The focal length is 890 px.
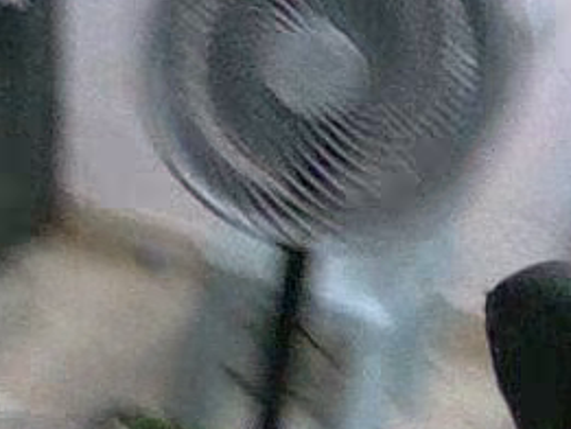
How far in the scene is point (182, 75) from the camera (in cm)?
62.1

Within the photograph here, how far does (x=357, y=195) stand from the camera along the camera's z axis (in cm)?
63.1

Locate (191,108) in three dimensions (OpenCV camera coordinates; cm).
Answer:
(-6.7, -7.5, 62.8)

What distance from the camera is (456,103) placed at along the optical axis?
613 mm

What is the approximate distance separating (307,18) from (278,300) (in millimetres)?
283

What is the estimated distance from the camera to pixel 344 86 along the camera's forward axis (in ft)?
2.031

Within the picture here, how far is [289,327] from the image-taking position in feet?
2.663

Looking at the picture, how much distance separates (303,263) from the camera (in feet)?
2.541

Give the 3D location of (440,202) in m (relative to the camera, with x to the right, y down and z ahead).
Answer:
(0.102, -0.008, 0.623)

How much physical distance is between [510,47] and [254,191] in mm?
190

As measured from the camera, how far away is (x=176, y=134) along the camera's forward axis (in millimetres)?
627

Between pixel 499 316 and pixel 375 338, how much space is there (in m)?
0.977

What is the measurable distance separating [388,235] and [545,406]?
54.0 centimetres

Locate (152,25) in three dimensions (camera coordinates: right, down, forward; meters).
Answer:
(-0.092, -0.129, 0.605)

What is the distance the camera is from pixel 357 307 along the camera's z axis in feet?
3.523

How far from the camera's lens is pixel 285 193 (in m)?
0.635
